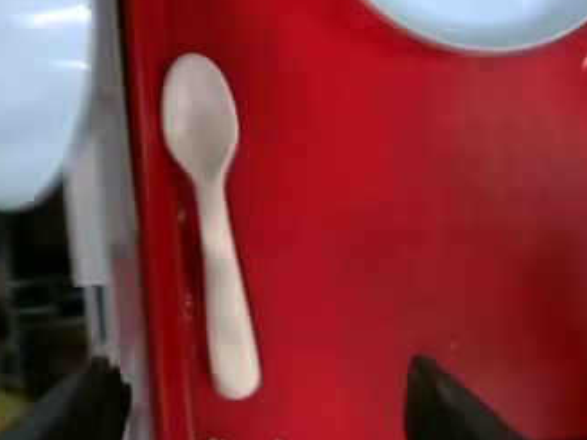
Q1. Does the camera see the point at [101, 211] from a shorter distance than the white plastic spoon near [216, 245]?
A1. yes

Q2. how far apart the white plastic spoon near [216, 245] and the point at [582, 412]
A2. about 22.5 cm

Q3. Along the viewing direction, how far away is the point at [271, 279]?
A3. about 27.8 cm

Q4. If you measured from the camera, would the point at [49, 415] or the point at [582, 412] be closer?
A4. the point at [49, 415]

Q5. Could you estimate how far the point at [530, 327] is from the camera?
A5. about 31.5 cm

